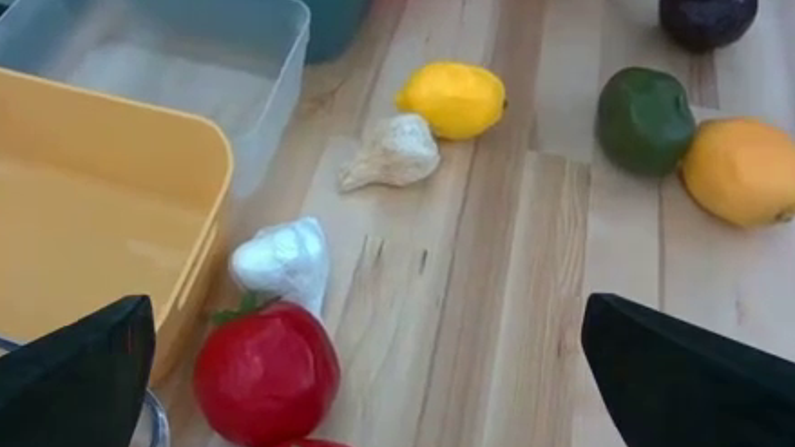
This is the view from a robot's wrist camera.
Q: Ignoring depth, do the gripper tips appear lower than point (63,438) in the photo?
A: no
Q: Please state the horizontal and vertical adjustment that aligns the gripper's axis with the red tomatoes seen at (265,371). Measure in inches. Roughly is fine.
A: left 1 inch; down 4 inches
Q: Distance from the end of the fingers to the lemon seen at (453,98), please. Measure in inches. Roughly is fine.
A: 11 inches
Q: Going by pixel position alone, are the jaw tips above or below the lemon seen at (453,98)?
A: below
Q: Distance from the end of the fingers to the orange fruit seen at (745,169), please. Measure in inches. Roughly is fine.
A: 13 inches
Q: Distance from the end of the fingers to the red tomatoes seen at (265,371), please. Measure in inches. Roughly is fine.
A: 6 inches
